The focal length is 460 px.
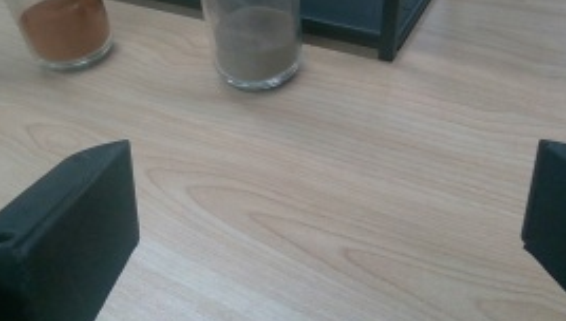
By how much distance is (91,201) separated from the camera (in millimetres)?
76

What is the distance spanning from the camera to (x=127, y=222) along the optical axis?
0.091 meters

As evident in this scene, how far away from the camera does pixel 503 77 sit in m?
0.264

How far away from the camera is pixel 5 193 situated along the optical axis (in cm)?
22.9

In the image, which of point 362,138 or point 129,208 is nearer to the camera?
point 129,208

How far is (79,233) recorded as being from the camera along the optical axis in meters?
0.072

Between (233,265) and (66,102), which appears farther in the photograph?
(66,102)

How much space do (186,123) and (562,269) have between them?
20.2 cm

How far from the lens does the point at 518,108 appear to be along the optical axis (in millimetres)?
245

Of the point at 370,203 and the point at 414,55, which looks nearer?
the point at 370,203

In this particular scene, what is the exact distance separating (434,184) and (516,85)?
9.6 centimetres

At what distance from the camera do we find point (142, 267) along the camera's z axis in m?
0.194

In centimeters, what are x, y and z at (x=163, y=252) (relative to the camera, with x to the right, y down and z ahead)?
(-5.0, 3.9, 19.8)

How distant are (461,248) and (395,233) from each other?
0.027 m

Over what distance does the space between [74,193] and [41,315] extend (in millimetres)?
18

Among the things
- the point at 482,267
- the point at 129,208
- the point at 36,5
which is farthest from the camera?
the point at 36,5

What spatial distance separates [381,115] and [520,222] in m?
0.088

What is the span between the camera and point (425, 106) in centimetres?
25.1

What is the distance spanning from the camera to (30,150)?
0.817ft

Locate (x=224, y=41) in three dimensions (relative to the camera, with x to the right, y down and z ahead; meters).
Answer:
(-0.031, -0.064, 0.244)

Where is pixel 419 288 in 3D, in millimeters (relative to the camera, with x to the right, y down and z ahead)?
(52, 49, 179)

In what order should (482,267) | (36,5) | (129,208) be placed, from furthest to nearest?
(36,5), (482,267), (129,208)
